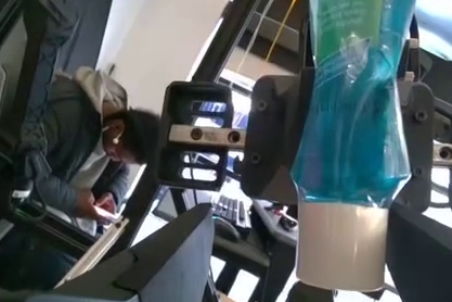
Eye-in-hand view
What depth does the camera see the white cap near x=341, y=237 at? Reply in plain English.
I'd estimate 0.094 m.
With the gripper opened to 0.04 m, will the white cap near x=341, y=237 fit between the fingers? Reply YES or NO.
YES.
